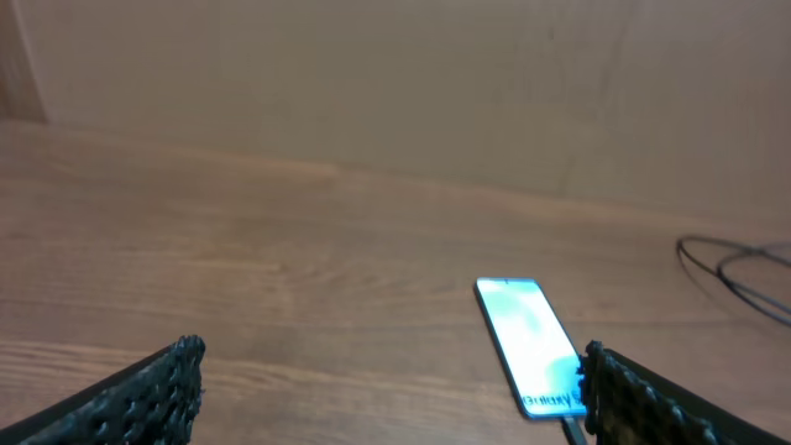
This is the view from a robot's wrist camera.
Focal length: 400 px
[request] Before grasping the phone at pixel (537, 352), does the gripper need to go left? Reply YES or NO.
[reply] NO.
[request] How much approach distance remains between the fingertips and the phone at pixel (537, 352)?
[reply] 20.9 cm.
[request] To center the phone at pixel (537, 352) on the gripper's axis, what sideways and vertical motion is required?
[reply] Right: 13.0 cm; down: 19.8 cm.
